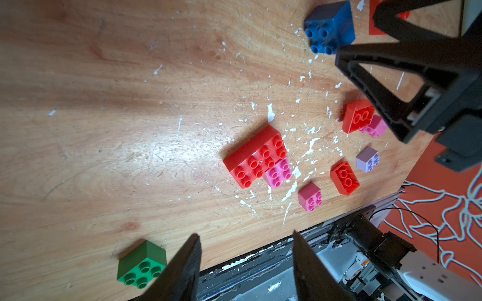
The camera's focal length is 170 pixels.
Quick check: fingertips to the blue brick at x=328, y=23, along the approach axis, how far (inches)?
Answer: 4.0
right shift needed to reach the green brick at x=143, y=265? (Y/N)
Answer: N
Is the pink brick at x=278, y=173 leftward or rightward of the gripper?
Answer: right
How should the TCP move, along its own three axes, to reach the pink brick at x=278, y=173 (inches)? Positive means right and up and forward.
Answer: (1.6, -1.2, 4.0)
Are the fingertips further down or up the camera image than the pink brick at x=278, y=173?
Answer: down
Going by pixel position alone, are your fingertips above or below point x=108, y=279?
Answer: above
